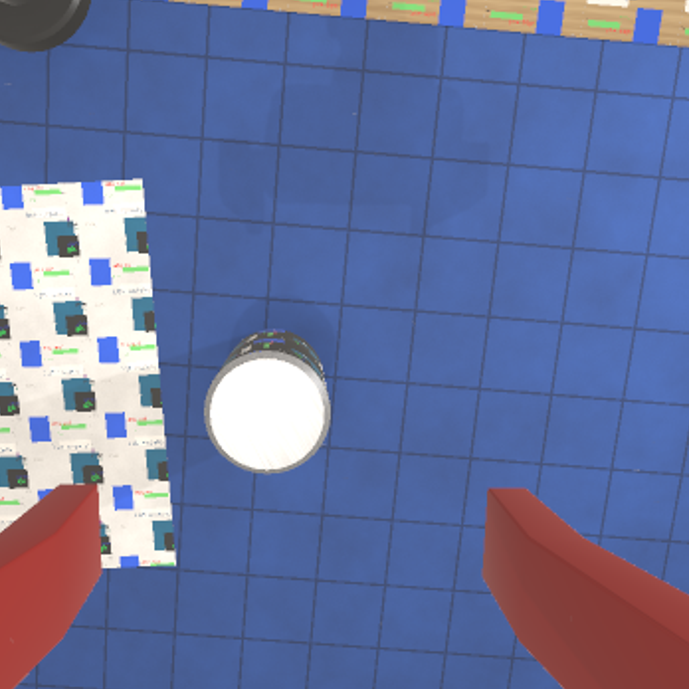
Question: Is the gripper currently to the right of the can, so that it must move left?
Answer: Yes

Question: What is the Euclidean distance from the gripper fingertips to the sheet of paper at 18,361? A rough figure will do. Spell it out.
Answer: Thirty-eight centimetres

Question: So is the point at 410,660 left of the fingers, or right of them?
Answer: Right

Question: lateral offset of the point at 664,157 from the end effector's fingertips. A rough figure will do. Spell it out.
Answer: Right twenty-seven centimetres

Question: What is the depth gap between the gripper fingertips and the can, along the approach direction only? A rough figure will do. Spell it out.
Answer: Twenty-one centimetres

